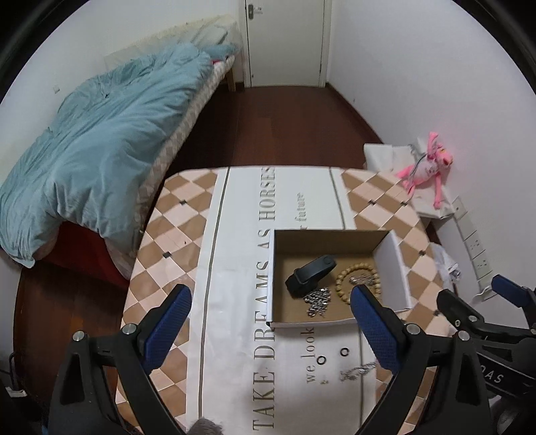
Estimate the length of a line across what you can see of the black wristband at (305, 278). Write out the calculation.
Physical size ≈ 7.6 cm
Edge pixels: (287, 290), (335, 260)
Apparent size = sqrt((335 - 287)^2 + (290 - 260)^2) = 57 px
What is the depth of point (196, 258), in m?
0.322
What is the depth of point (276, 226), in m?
0.354
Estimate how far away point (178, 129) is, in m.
0.589
